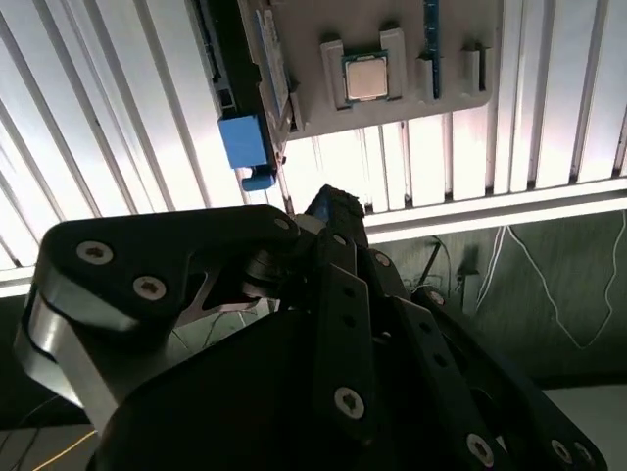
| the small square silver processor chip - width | 0.032 m. |
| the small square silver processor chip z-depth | 0.312 m. |
